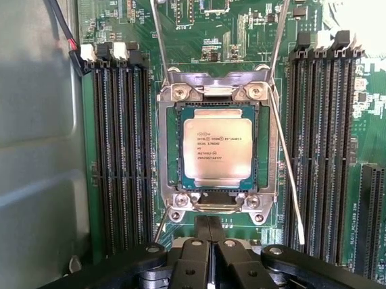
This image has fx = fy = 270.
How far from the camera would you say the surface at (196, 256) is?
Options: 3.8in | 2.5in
3.8in
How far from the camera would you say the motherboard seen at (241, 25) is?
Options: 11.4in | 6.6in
6.6in
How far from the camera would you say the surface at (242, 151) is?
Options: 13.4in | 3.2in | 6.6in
6.6in
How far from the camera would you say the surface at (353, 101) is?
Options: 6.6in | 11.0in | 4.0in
6.6in
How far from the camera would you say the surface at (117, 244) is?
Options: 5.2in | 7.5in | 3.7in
7.5in
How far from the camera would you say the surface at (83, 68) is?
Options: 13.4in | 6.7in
6.7in
